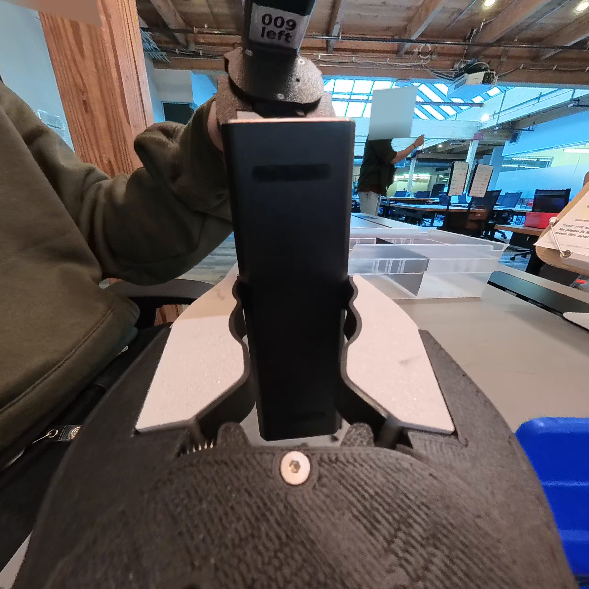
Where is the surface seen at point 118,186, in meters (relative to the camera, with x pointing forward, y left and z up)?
(0.322, 0.226, 0.139)

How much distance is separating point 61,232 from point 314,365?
1.096 feet

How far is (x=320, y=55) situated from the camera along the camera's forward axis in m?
4.251

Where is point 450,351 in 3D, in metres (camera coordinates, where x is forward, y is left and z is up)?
(0.306, -0.191, -0.070)

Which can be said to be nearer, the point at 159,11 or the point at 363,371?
the point at 363,371

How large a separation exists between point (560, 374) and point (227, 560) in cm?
38.0

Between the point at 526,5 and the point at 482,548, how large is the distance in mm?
5864

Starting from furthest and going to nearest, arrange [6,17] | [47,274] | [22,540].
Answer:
[6,17], [47,274], [22,540]

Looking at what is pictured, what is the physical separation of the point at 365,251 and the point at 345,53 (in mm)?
5654

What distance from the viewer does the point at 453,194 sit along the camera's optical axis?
8.614 ft

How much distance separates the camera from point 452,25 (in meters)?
3.865

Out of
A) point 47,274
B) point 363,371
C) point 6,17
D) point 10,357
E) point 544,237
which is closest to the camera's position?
point 363,371

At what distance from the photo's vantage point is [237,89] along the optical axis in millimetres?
179

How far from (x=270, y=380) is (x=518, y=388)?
0.266 m

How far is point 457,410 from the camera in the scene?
65 mm

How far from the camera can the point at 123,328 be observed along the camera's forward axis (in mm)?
313

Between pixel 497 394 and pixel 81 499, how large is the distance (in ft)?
1.012

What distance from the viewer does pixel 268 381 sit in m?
0.134

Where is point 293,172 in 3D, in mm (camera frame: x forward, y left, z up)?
(95, 0, 46)

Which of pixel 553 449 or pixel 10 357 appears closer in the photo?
pixel 553 449

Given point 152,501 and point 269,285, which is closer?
point 152,501

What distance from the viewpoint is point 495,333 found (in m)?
0.351

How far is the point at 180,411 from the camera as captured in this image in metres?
0.064
